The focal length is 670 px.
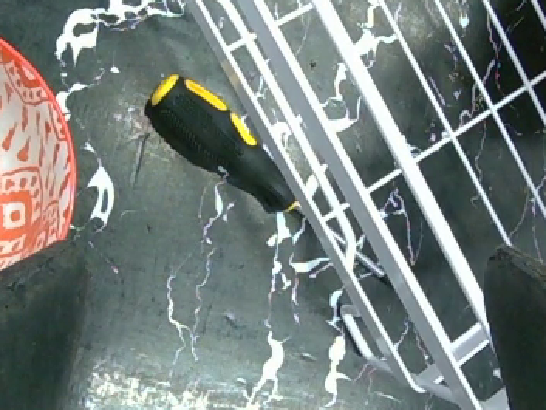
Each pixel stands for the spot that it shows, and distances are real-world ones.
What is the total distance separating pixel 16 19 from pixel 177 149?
3.63 inches

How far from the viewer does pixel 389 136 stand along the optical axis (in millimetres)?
197

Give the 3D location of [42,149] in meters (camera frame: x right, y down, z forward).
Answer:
(-0.084, -0.020, 0.246)

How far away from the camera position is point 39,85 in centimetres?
22.7

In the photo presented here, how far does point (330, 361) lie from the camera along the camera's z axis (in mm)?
341

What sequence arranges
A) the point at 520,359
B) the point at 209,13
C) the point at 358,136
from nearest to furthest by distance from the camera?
the point at 520,359, the point at 209,13, the point at 358,136

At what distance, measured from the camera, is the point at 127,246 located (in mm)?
313

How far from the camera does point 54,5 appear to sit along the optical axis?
0.30 metres

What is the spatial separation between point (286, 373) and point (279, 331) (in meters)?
0.02

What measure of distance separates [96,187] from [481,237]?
0.679 feet

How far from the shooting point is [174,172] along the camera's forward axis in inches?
12.61

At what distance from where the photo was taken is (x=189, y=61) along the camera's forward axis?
0.32 m

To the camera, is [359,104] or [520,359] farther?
[359,104]

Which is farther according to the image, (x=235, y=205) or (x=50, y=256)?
(x=235, y=205)

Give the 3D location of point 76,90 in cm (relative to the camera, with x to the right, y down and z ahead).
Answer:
(-9.0, -5.3, 30.7)

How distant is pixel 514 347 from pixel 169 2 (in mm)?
248

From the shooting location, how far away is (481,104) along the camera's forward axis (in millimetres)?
370
